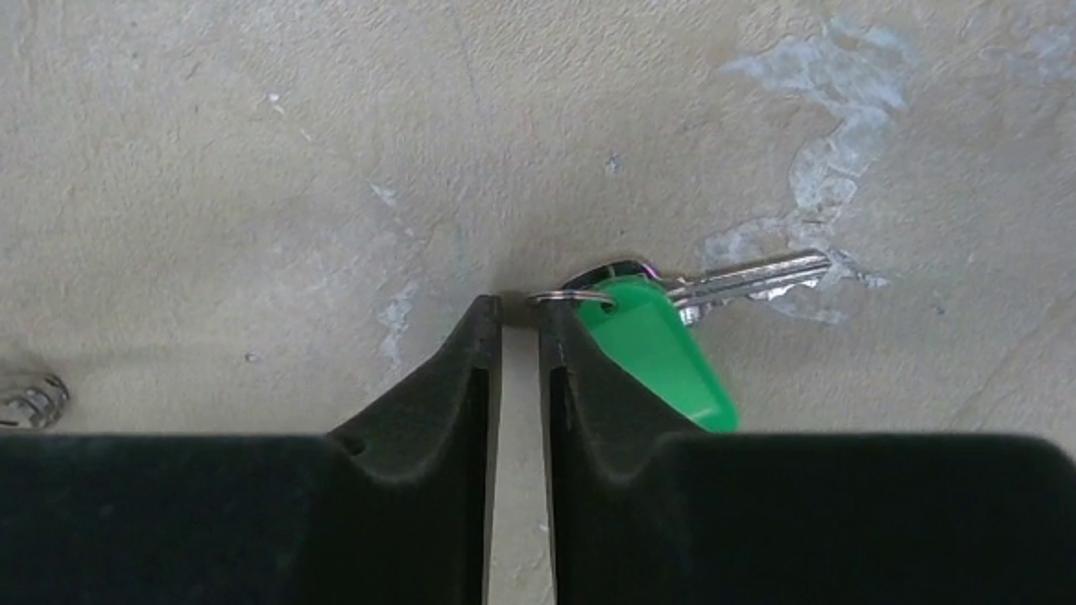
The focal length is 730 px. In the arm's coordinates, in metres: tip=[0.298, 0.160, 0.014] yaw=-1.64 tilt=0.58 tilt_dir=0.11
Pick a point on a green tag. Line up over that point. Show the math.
Green tag: at (643, 334)
Spot straight below the gripper: (521, 304)
Error right in the image ≈ 0.025 m
Error up in the image ≈ -0.003 m
Image right, in the arm's axes = (cos(yaw), sin(yaw)) = (cos(-1.64), sin(-1.64)) = (-0.069, -0.998)
Image up, in the arm's axes = (-sin(yaw), cos(yaw)) = (0.998, -0.069)
Move = error right × image right + error up × image up = 0.025 × (-0.069, -0.998) + (-0.003) × (0.998, -0.069) = (-0.005, -0.025) m
New position = tip + move = (0.298, 0.160) + (-0.005, -0.025) = (0.293, 0.135) m
Length of the move = √((-0.005)² + (-0.025)²) = 0.025 m
Already lined up (within 0.02 m)? 0.025 ≥ 0.02, so no
